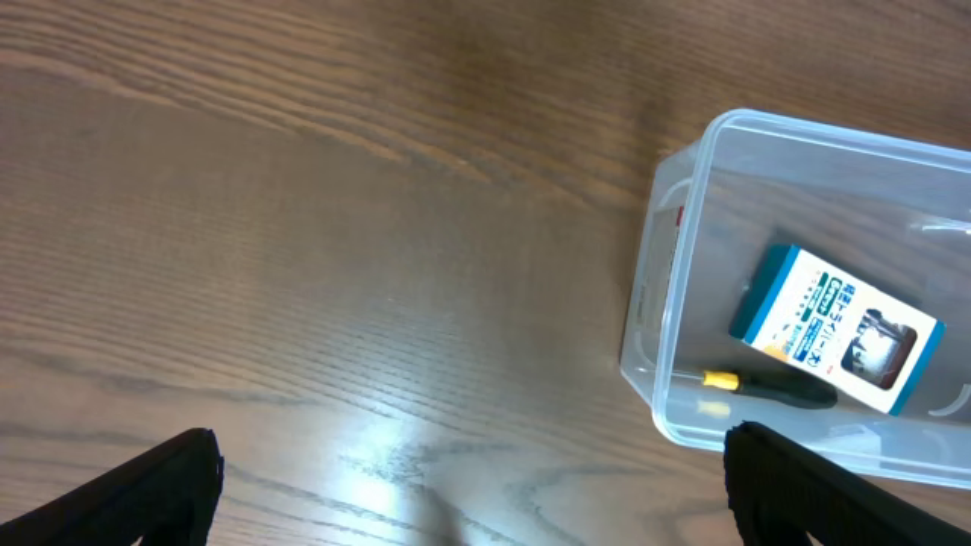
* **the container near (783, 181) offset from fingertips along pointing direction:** 29 centimetres
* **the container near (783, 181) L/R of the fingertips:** Right
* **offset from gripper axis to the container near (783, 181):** Right by 22 centimetres, down by 3 centimetres
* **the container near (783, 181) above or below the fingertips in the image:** Above
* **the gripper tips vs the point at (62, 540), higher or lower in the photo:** Higher
